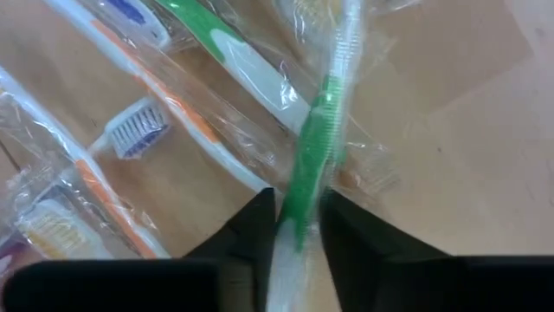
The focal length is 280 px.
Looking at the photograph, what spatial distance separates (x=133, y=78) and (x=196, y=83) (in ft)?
0.095

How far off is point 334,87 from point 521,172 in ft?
0.263

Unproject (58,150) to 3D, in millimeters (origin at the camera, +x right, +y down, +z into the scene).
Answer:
(-101, -1, 131)

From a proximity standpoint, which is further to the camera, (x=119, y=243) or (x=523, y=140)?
(x=119, y=243)

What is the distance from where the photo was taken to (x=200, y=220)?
0.128 m

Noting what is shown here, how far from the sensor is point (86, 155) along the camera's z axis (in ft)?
0.414

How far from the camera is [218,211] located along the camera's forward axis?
126mm

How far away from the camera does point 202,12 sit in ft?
0.368

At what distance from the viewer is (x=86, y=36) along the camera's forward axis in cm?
12.4

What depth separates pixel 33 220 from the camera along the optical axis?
13.5 centimetres

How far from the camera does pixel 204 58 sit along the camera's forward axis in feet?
0.384

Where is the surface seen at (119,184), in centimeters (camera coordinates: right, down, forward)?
(-7.1, 1.4, 12.9)

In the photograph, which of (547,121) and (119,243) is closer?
(547,121)

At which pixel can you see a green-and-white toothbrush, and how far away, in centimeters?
[319, 130], 9.9 centimeters

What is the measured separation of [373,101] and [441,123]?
2.8cm

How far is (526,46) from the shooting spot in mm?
102

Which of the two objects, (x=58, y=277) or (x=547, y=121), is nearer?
(x=58, y=277)

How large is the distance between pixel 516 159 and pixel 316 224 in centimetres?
8.1
